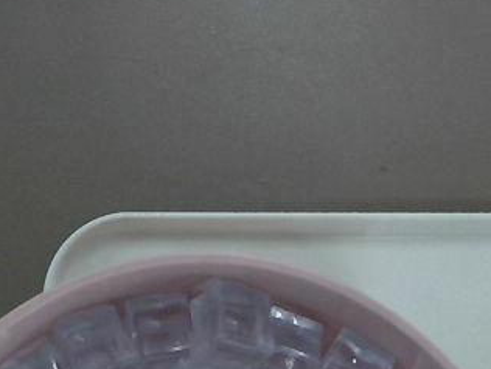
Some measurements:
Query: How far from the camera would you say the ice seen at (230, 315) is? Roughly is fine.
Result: 0.24 meters
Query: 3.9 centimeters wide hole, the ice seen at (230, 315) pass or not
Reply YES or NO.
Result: YES
